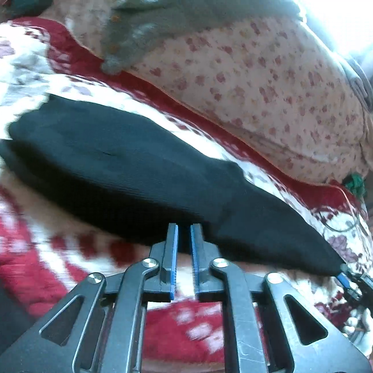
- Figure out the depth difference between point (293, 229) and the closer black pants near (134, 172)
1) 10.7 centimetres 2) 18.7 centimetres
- 1
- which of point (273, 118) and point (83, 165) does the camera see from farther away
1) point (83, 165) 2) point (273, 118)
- 2
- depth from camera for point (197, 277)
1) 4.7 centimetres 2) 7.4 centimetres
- 2
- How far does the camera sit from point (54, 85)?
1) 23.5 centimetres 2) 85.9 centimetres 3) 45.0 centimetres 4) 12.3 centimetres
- 1
